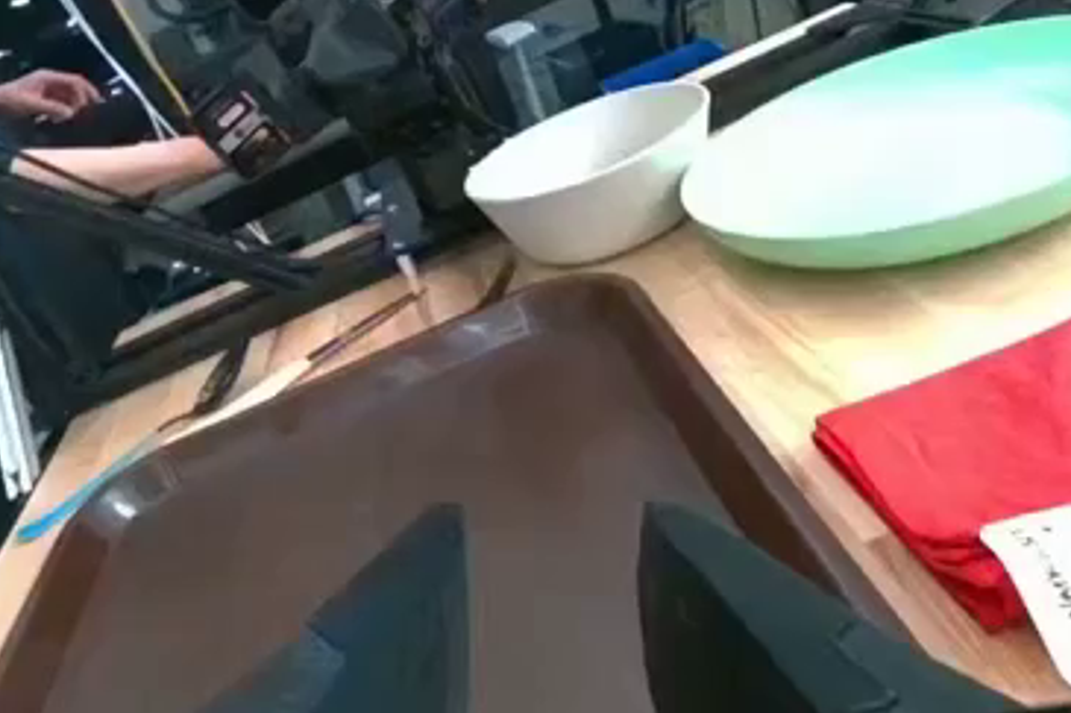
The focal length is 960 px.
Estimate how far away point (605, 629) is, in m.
0.334
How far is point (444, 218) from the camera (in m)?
0.746
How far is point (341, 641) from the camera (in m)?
0.071
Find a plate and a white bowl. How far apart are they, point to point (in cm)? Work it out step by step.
Plate: at (958, 139), depth ≈ 54.8 cm
White bowl: at (573, 186), depth ≈ 55.9 cm
Offset in the image plane ≈ 22.3 cm
Depth offset = 55.9 − 54.8 = 1.1 cm
Distance = √(offset in the image plane² + depth offset²) = √(22.3² + 1.1²) = 22.3 cm
